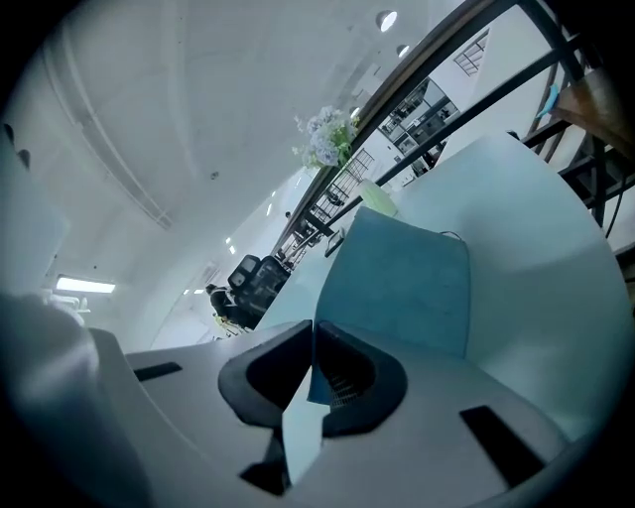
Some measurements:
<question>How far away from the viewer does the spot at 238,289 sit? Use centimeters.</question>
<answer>112.1</answer>
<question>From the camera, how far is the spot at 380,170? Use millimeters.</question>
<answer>5225</answer>
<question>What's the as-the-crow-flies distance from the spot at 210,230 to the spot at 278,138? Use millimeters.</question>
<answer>2737</answer>
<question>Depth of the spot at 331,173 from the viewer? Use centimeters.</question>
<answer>61.7</answer>
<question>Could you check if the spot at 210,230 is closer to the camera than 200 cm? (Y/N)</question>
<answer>N</answer>
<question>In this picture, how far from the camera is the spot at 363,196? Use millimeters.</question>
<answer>360</answer>
